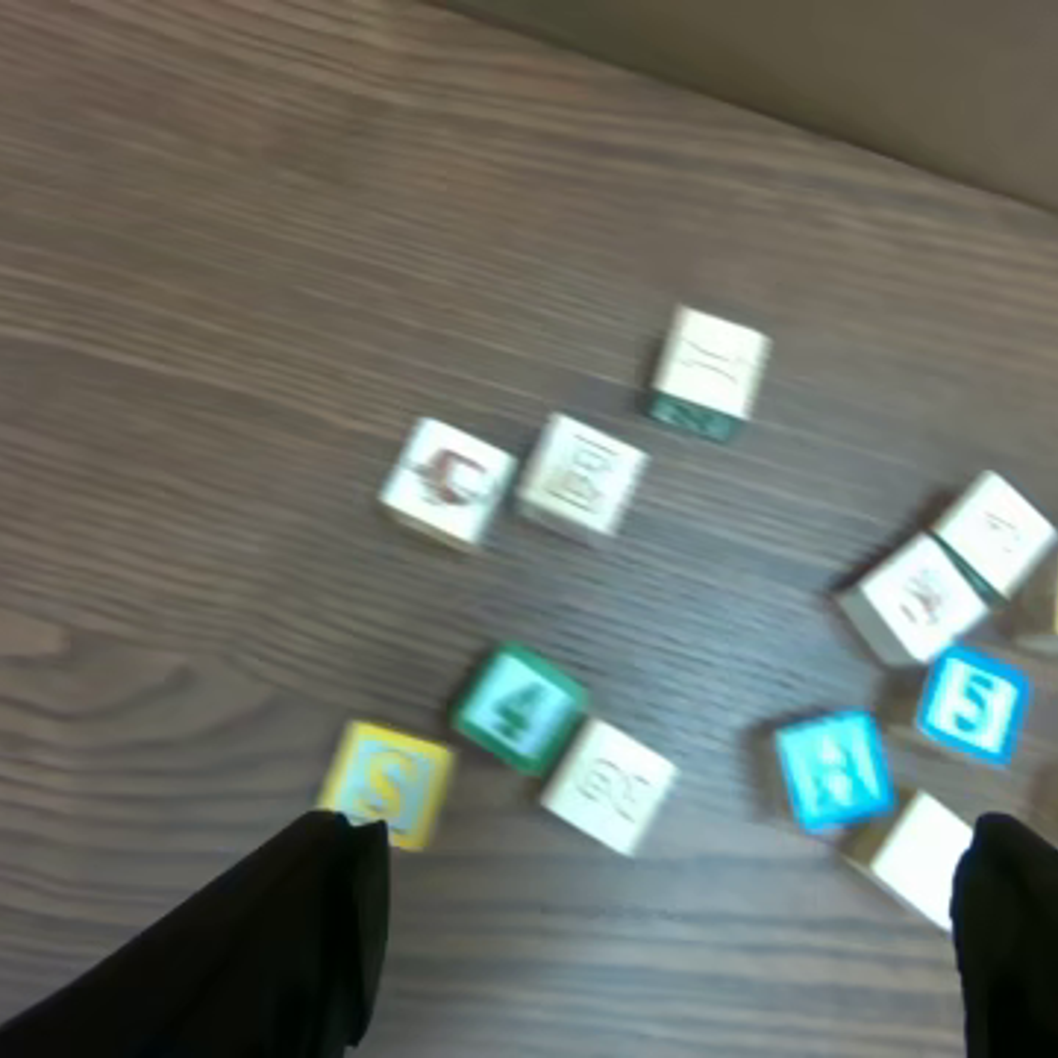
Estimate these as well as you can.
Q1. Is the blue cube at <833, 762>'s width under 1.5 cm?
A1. No

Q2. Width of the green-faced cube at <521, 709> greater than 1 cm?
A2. Yes

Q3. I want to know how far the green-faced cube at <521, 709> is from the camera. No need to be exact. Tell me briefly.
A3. The depth is 28 cm.

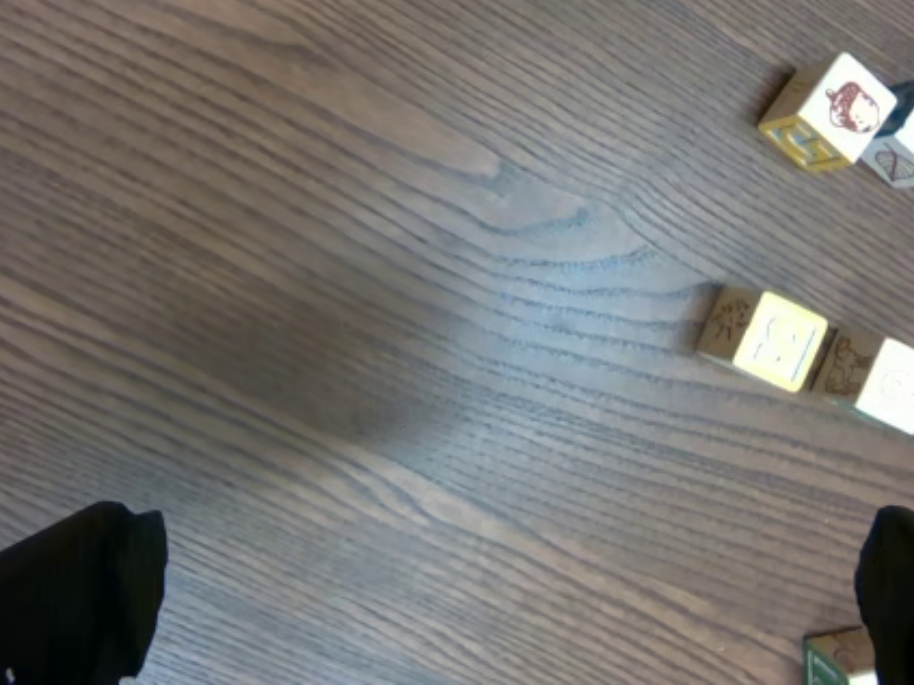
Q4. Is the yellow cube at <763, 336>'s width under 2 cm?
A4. No

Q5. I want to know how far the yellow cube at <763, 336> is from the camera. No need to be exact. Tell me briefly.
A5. The depth is 26 cm.

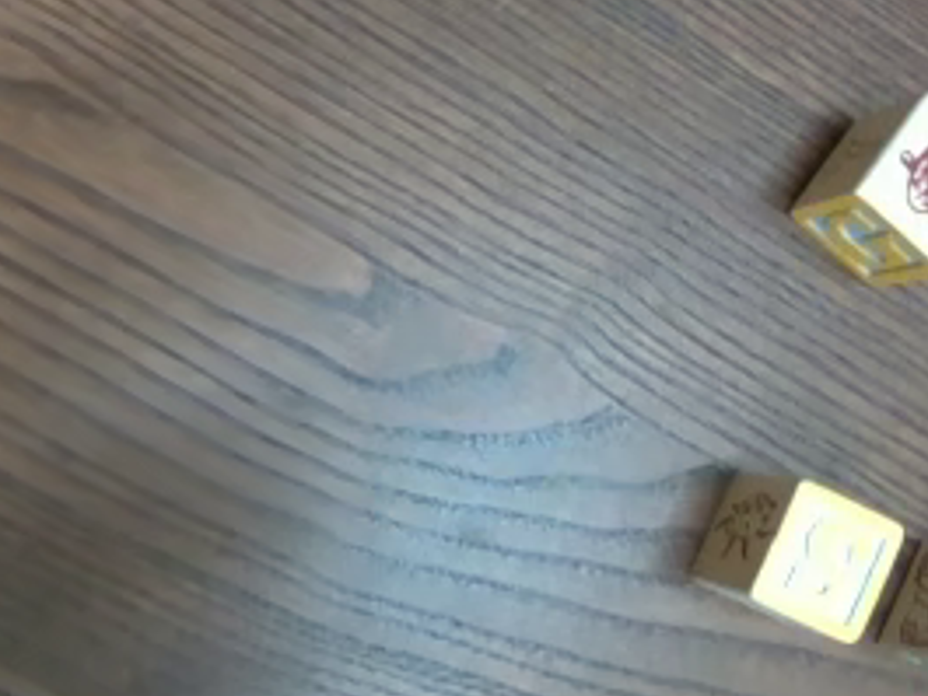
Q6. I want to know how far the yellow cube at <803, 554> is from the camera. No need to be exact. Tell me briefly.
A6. The depth is 26 cm.

